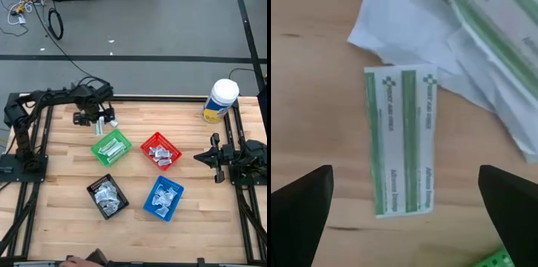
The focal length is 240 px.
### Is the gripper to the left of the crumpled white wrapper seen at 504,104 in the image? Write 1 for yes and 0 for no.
1

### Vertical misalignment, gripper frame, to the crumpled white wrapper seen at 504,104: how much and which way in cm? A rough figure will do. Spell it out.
three centimetres up

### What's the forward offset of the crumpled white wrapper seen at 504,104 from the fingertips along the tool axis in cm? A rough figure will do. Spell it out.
two centimetres

